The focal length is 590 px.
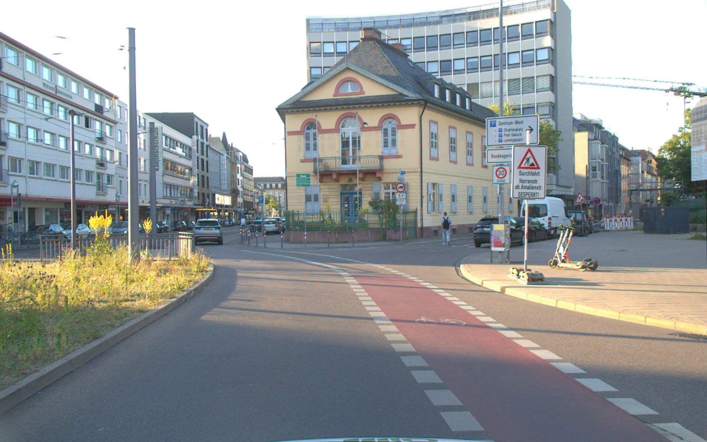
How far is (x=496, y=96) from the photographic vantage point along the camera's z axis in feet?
249

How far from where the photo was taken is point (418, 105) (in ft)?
130

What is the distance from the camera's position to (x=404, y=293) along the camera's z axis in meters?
13.4

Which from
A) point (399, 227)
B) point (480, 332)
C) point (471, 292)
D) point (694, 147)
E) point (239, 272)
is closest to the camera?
point (480, 332)

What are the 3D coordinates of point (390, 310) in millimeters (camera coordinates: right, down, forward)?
(574, 1614, 10823)

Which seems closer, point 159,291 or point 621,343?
point 621,343

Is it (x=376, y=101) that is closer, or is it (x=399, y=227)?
(x=399, y=227)

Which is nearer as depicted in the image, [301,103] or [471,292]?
[471,292]

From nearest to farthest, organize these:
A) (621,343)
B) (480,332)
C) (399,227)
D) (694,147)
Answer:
(621,343) → (480,332) → (399,227) → (694,147)

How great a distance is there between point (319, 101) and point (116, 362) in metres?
36.4

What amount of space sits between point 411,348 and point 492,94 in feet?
238

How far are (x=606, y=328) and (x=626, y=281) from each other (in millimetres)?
6167

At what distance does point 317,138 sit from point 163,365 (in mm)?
32642

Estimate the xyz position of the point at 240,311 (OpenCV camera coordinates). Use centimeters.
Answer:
(-209, 157, 1048)

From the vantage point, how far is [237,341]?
309 inches

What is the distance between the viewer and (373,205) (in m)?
37.3

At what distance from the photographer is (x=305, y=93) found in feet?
136

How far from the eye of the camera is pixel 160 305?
9.99 m

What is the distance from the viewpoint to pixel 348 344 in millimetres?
7745

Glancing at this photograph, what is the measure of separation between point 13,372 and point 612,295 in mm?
10660

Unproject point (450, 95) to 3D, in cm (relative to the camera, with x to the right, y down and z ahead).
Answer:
(734, -930, 4770)

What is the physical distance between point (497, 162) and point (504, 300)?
339 inches

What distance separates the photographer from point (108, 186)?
231 feet
